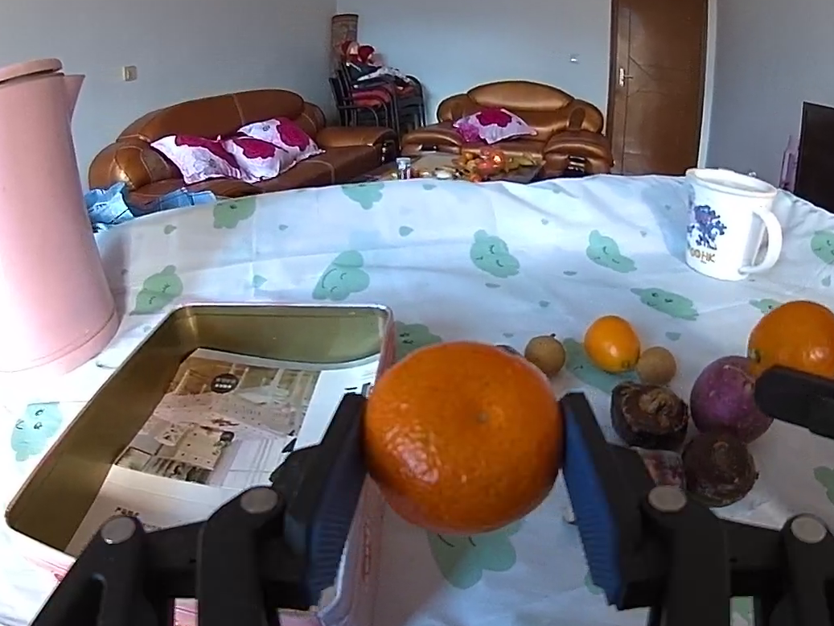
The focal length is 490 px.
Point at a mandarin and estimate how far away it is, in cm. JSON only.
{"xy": [462, 429], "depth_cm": 9.6}
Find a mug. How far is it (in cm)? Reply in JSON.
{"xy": [729, 207], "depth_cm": 41.2}
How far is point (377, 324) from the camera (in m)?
0.289
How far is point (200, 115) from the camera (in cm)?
254.5
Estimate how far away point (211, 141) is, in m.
2.292
